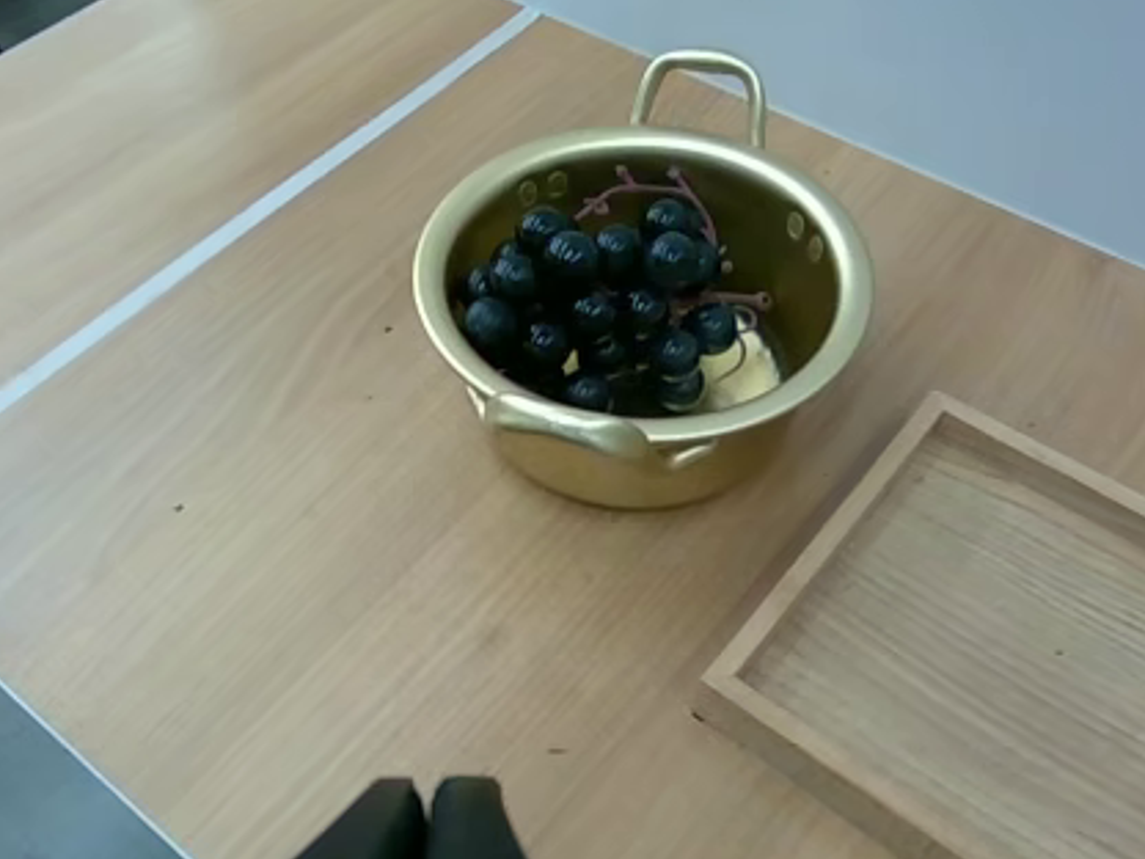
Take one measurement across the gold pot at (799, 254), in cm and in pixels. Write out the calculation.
Real size: about 15.8 cm
Edges: (553, 138), (756, 466)
Apparent size = sqrt((756 - 553)^2 + (466 - 138)^2) = 386 px
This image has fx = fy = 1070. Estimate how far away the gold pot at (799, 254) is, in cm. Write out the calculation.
Distance from the camera = focal length * real size / apparent size = 1070 * 15.8 / 386 = 43.8 cm
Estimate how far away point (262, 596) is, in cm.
39.6
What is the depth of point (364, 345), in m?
0.47
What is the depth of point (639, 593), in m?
0.39
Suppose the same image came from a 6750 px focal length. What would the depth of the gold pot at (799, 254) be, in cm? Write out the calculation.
Distance from the camera = focal length * real size / apparent size = 6750 * 15.8 / 386 = 276.3 cm
